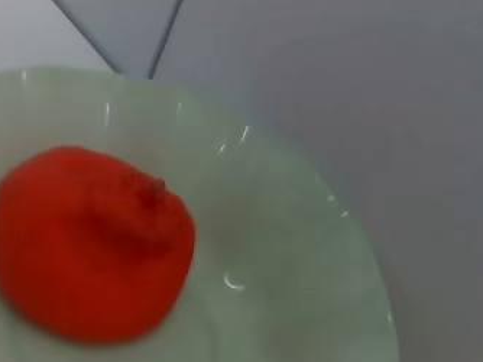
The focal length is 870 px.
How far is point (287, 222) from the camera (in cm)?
41.5
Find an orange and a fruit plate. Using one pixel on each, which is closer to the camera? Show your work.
Orange: pixel (90, 261), depth ≈ 34.3 cm
Fruit plate: pixel (284, 351), depth ≈ 39.8 cm
Compare the depths: 34.3 < 39.8
Closer: orange
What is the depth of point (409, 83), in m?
0.37
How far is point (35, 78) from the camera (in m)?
0.38
